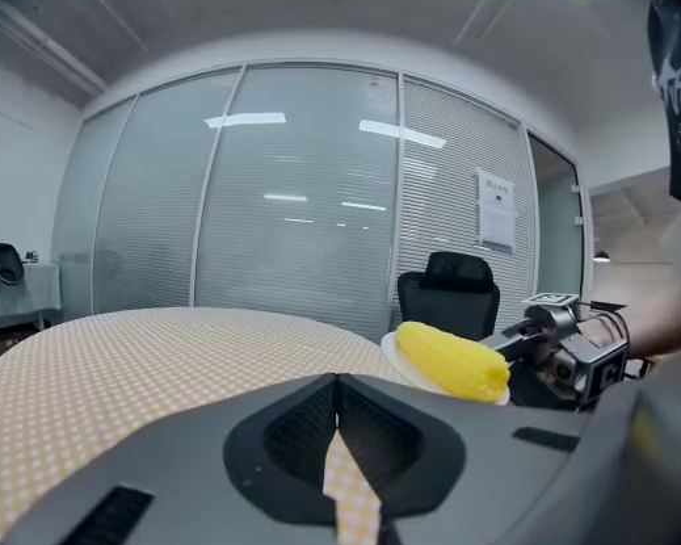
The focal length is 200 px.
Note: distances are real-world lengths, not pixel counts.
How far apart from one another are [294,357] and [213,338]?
0.244 metres

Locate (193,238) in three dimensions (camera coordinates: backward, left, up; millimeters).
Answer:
(-936, 815, 197)

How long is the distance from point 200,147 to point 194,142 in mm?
71

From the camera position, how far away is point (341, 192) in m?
0.999

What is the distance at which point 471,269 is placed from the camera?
31.60 inches

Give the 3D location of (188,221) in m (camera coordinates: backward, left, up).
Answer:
(-0.932, 0.858, 0.299)

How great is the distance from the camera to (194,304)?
0.939 metres

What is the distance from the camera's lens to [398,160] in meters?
1.018

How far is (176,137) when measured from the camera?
0.915 m

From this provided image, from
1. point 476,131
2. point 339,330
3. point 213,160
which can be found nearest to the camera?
point 339,330

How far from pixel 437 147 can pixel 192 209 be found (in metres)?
1.490

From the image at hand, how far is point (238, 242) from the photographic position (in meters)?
0.960

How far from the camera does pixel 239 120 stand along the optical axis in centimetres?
95.1

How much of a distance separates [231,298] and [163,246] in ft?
1.825

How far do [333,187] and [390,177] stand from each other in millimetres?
316

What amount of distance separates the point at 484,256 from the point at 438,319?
0.592m

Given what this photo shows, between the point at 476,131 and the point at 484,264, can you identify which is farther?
the point at 476,131

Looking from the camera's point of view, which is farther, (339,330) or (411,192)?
(411,192)

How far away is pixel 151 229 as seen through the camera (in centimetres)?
91.1

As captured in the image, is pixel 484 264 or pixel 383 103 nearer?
pixel 484 264

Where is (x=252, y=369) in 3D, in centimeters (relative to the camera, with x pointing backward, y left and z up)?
(-36.0, 18.0, -20.1)

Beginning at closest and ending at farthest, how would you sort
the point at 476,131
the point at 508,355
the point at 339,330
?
1. the point at 508,355
2. the point at 339,330
3. the point at 476,131

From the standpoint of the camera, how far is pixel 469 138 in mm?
1061
